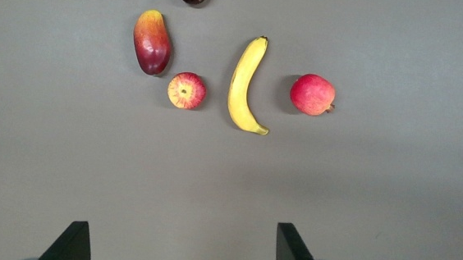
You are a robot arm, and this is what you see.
Would a 0.09 m slot accommodate the oblong mango @ (x=152, y=43) widthwise? Answer in JSON. -> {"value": true}
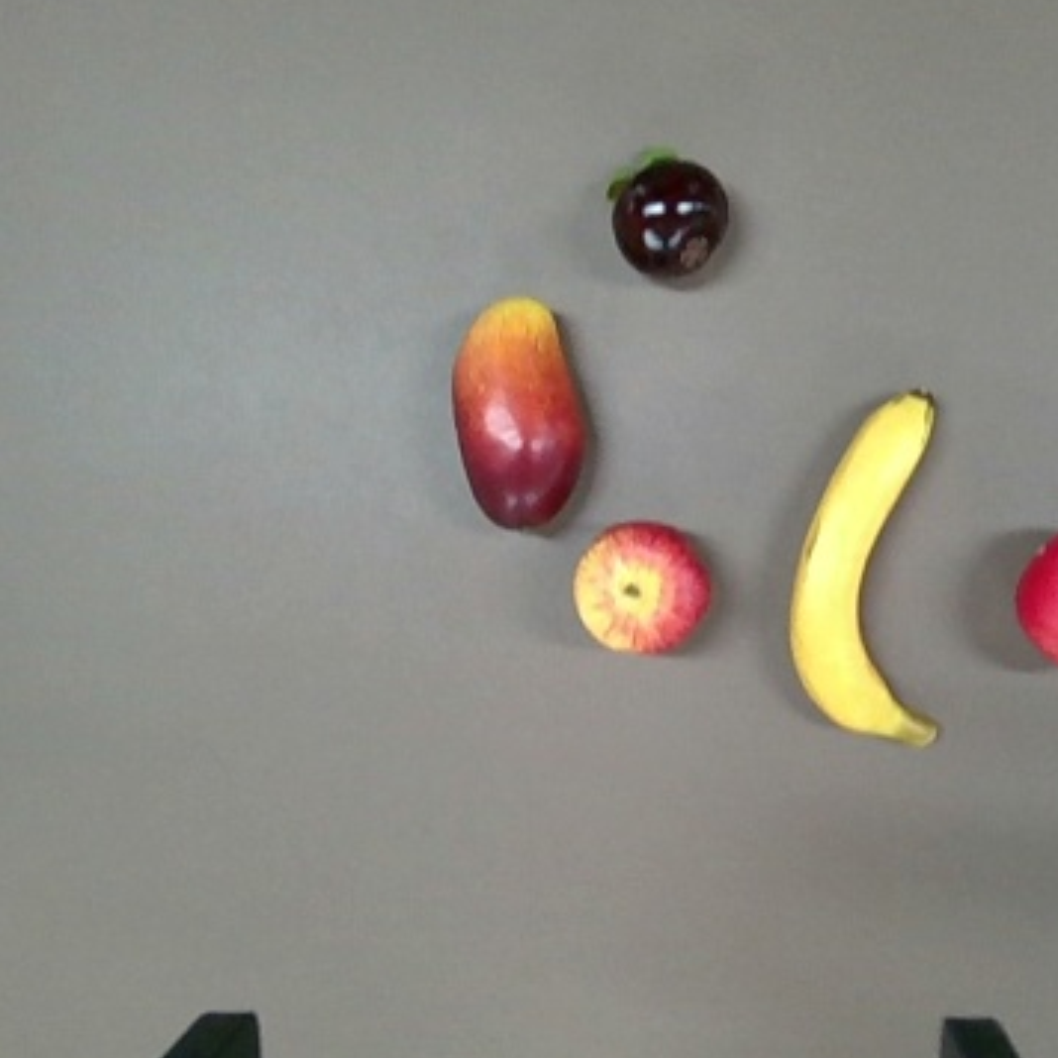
Would a 0.049 m slot accommodate the small apple @ (x=643, y=586) widthwise? Answer in JSON. -> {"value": false}
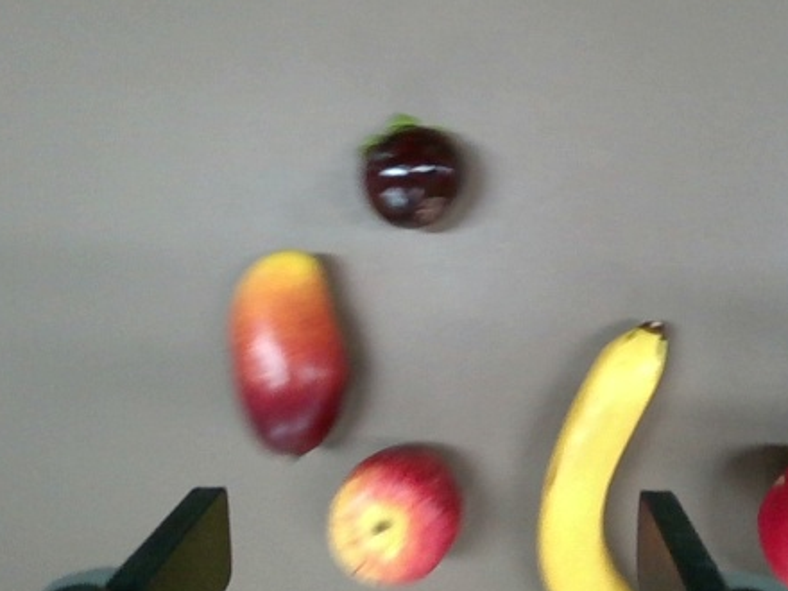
Would a 0.14 m slot accommodate the apple @ (x=394, y=513) widthwise? Answer in JSON. -> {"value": true}
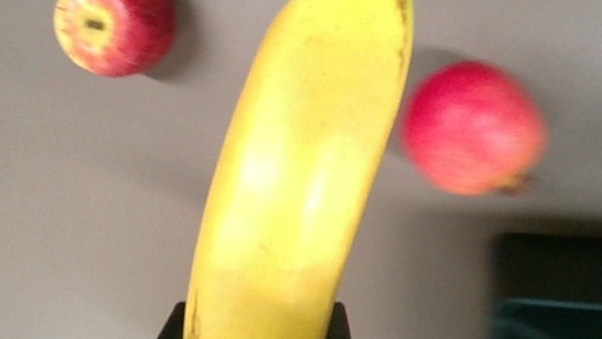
Would a 0.2 m slot accommodate the pinkish-red apple @ (x=473, y=126) widthwise? Answer in JSON. -> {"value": true}
